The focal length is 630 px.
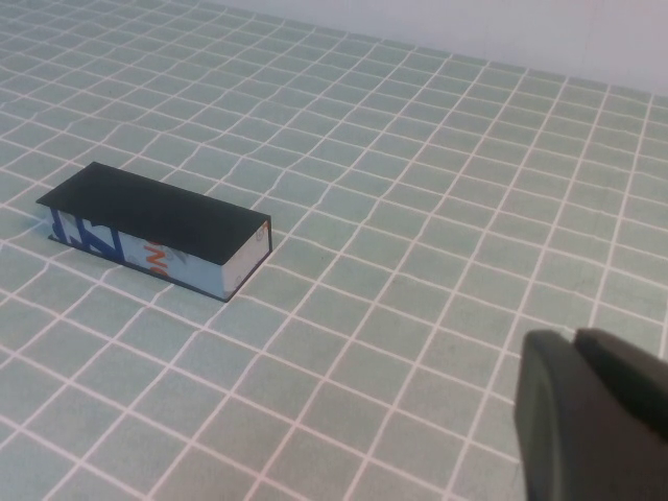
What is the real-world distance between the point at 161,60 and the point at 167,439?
0.556m

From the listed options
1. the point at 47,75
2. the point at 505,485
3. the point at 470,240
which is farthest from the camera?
the point at 47,75

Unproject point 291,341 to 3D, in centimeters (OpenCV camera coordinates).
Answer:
(-2.8, 5.5, 44.5)

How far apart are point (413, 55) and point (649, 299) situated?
46.5cm

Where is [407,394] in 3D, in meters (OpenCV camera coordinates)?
(0.049, 0.085, 0.414)

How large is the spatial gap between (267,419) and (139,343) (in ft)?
0.362

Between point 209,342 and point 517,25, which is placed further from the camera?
point 517,25

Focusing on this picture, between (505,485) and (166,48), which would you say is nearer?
(505,485)

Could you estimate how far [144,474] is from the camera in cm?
36.3

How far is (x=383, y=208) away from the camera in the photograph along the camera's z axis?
22.49 inches

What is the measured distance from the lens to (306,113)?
70.1cm

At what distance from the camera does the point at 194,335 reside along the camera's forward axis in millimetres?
446

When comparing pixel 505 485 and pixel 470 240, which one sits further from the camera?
pixel 470 240

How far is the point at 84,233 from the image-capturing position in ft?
1.620

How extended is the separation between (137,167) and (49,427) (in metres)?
0.294

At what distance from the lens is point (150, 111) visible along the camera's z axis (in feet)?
2.271

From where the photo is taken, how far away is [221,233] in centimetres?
47.6

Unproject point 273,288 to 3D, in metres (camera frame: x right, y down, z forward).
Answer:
(-0.045, 0.019, 0.486)

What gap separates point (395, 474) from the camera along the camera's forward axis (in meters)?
0.369

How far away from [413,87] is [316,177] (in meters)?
0.227

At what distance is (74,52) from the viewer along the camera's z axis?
798 millimetres

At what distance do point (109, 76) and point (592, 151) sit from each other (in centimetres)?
54.7

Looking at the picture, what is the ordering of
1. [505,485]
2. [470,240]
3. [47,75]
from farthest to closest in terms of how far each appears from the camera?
[47,75], [470,240], [505,485]
